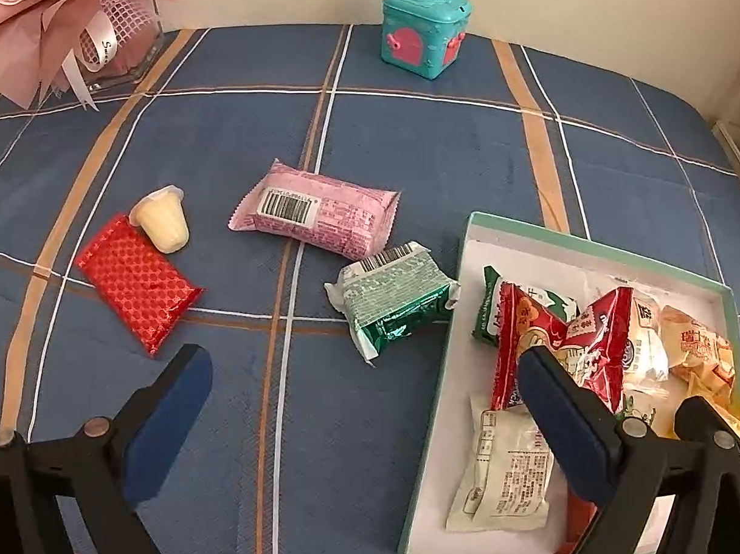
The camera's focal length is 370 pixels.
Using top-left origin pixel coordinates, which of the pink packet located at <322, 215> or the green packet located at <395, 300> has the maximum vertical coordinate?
the green packet
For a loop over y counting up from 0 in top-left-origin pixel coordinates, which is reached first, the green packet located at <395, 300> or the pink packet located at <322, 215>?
the pink packet
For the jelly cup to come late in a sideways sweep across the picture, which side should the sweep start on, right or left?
right
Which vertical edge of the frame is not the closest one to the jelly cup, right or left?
right
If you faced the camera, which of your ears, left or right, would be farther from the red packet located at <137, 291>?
left
